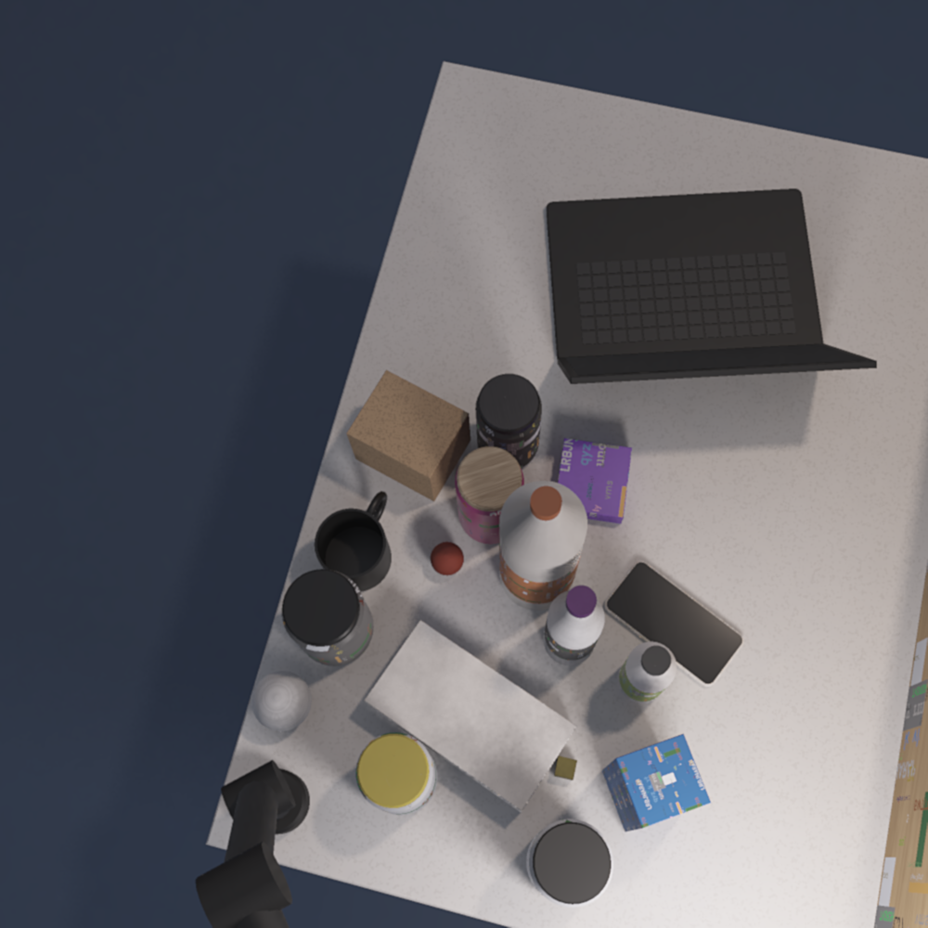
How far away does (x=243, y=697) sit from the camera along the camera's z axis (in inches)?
87.43

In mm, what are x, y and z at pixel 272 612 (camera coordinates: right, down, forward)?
(-351, 273, 2266)

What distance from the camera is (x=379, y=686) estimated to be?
54.22 inches

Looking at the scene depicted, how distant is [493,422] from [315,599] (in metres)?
0.272

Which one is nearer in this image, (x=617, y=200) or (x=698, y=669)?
(x=698, y=669)

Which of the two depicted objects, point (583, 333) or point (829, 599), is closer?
point (829, 599)

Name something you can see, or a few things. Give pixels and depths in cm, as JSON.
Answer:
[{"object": "cube", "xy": [565, 767], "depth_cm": 137.0}, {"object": "bottle", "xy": [573, 625], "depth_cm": 126.3}]

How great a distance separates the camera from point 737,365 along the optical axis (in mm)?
1352

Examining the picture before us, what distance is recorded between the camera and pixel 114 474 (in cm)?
235.6

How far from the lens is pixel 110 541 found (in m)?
2.316

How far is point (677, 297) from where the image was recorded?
155.0cm

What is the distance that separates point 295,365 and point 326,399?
0.313 ft

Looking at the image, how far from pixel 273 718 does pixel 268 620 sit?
0.914 m

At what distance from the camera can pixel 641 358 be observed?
146.4 cm

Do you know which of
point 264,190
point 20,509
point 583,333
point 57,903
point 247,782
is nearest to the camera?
point 247,782

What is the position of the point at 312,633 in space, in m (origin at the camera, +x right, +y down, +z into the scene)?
(-0.161, 0.179, 1.312)

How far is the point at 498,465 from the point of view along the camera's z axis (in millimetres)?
1341

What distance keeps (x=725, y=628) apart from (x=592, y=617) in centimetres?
23.7
